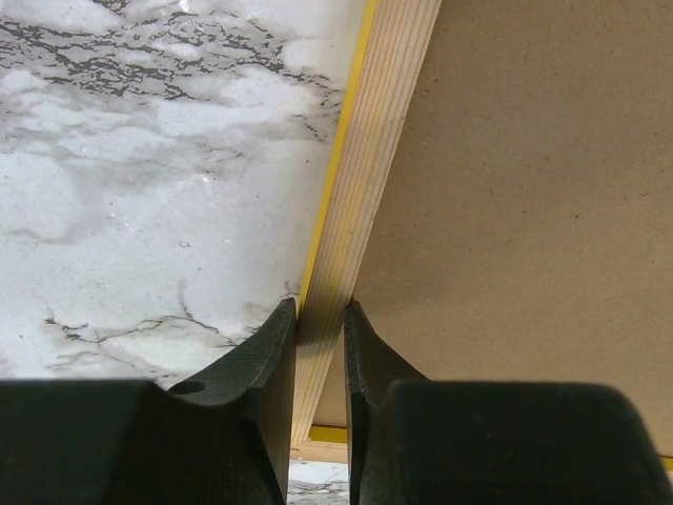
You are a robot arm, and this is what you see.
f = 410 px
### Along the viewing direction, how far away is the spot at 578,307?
15.9 centimetres

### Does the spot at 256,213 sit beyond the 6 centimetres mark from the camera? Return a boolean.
True

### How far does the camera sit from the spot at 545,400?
3.3 centimetres

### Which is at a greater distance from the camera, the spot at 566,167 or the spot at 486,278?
The spot at 486,278

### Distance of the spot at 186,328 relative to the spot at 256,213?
6.0 centimetres

